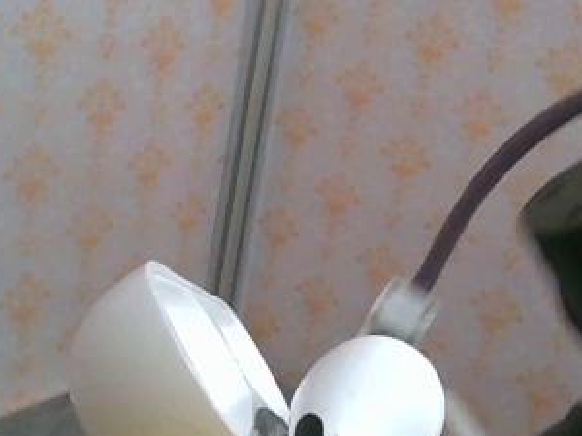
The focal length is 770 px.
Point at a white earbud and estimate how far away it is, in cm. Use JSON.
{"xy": [369, 404], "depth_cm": 7.0}
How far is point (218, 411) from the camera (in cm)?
6.5
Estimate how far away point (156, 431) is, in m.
0.07
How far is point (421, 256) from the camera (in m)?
0.82
